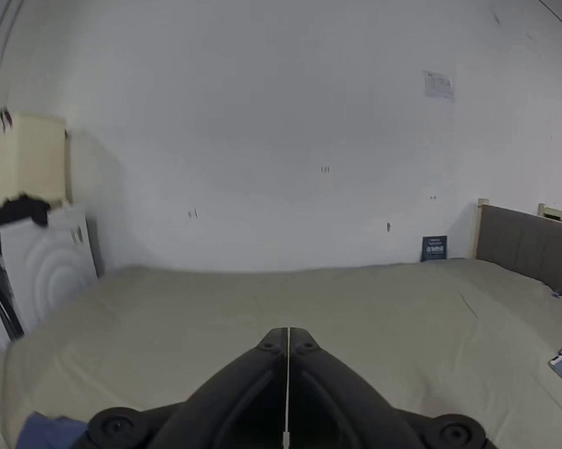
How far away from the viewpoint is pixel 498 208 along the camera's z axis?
94.2 cm

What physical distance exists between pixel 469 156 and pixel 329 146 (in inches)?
33.99

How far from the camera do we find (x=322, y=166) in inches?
43.78

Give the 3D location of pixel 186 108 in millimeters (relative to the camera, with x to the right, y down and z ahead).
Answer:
(-462, -564, 1048)

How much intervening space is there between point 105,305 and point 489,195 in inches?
80.56

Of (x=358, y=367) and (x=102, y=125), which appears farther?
(x=102, y=125)

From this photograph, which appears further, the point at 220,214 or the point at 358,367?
the point at 220,214

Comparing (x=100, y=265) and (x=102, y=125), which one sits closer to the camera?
(x=102, y=125)

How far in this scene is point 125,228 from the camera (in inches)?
45.48

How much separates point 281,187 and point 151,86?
2.856ft

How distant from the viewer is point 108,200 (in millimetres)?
1126

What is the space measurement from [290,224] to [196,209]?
1.519 feet

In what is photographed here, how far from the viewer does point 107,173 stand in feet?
3.604

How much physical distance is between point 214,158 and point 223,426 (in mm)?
1151

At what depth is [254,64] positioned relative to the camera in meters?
1.012

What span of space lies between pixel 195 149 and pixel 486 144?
5.466 feet

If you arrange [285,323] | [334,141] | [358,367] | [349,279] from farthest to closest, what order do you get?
[334,141] → [349,279] → [285,323] → [358,367]

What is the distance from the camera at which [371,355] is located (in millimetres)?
519

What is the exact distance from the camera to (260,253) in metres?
1.181

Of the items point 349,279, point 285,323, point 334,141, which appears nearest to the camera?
point 285,323

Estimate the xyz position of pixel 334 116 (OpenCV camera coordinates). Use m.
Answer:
(0.250, -0.516, 1.067)

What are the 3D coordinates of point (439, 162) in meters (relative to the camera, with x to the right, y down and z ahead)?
(0.848, -0.343, 1.109)

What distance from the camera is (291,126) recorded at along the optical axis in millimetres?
1075
